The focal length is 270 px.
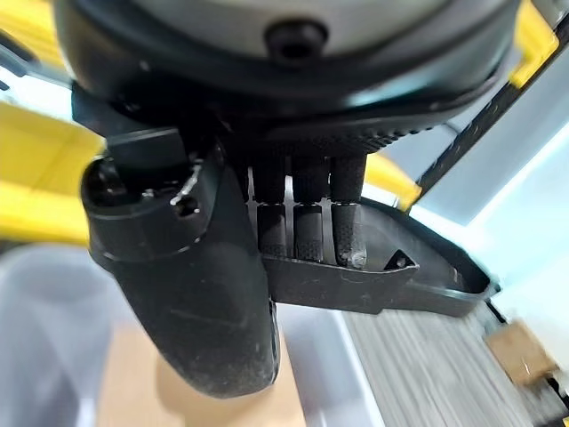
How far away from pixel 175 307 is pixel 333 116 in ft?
0.188

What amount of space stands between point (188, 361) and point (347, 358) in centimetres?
34.1

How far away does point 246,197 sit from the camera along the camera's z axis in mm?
102

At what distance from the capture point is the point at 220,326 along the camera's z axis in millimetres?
73

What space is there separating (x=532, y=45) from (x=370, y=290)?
76.1cm

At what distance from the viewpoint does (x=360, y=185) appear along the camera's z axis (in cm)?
11.0

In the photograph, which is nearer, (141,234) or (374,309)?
(141,234)

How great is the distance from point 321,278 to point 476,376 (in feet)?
4.529

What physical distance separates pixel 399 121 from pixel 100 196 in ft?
0.206

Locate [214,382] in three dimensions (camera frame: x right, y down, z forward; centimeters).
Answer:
(-2.3, 5.2, 8.7)

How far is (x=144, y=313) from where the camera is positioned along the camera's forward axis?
2.55 inches

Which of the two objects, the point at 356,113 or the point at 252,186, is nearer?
the point at 356,113

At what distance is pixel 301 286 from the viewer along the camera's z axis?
9.9 centimetres

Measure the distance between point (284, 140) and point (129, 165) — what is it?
0.108ft

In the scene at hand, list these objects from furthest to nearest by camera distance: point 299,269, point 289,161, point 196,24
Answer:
point 289,161
point 299,269
point 196,24

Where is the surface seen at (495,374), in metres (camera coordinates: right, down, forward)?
(0.896, 0.650, 1.125)

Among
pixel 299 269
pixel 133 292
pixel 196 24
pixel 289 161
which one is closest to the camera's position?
pixel 196 24

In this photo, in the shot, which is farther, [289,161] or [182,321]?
[289,161]

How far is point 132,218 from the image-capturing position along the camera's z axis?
0.049 m

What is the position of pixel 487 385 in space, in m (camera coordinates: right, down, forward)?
(0.811, 0.654, 1.058)

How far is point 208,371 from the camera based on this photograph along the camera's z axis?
0.273 ft

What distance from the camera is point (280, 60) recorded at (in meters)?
0.045

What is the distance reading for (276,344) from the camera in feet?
0.354
